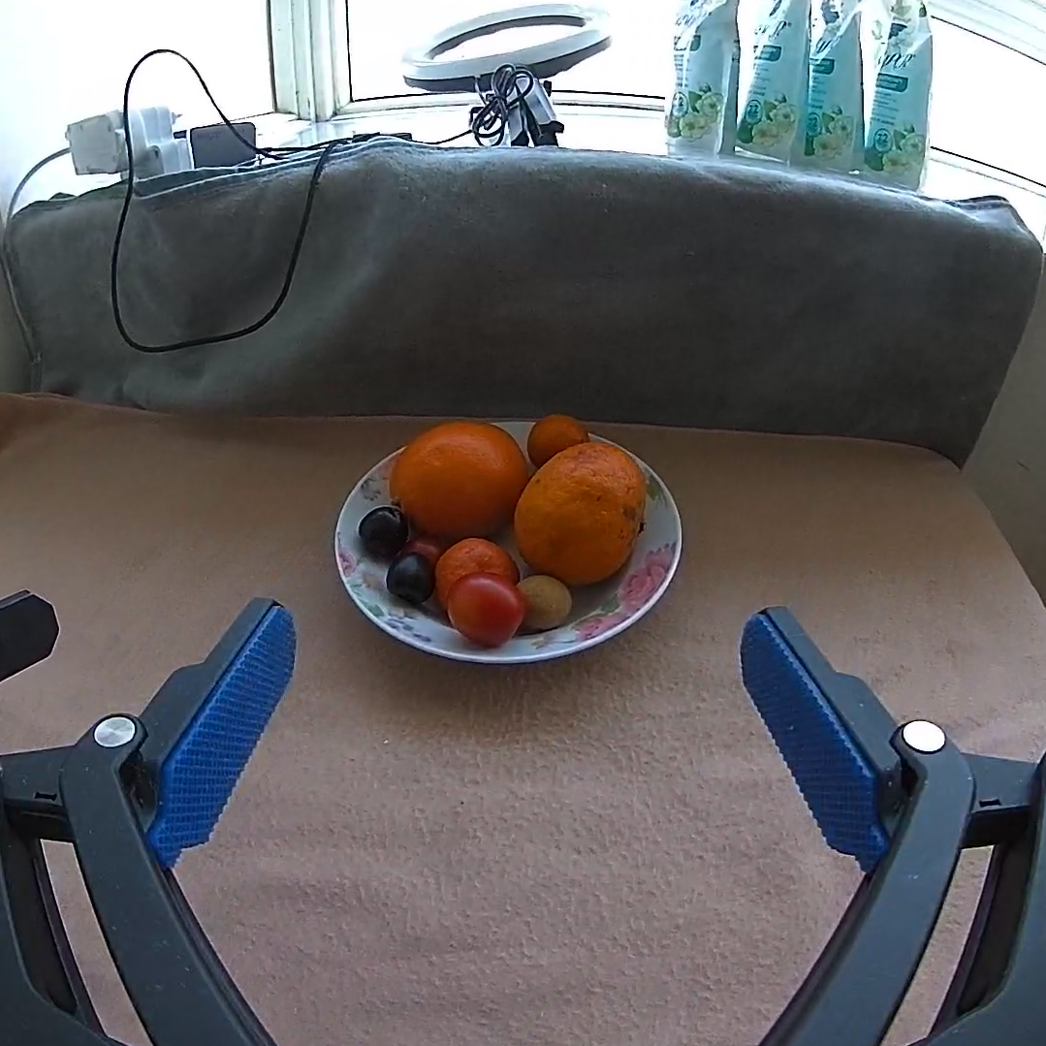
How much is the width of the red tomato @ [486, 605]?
32 millimeters

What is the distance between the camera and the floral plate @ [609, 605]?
269 millimeters

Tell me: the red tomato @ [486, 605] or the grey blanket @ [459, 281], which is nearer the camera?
the red tomato

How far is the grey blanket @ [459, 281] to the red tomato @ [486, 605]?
190 millimeters

